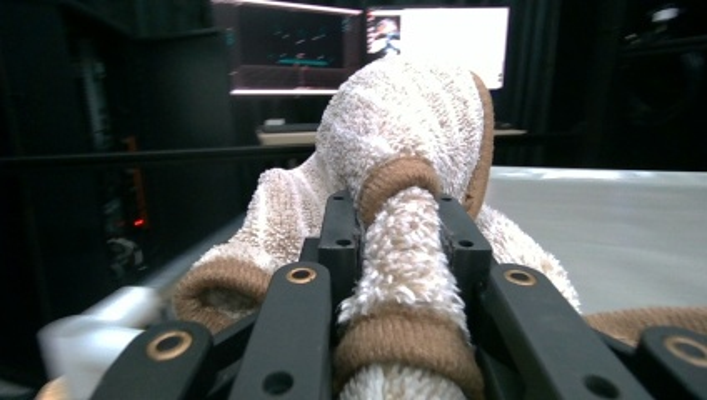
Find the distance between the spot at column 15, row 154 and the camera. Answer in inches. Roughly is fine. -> Maybe 35 in.
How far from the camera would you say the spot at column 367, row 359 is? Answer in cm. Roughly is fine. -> I'd estimate 7 cm.
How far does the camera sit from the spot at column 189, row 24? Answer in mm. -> I'd say 1622 mm.
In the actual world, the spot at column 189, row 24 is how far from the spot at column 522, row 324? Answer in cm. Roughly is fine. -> It comes to 193 cm.
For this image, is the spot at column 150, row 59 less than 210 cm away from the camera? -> Yes
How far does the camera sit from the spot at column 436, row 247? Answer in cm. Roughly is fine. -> The camera is 8 cm from the spot at column 436, row 247.
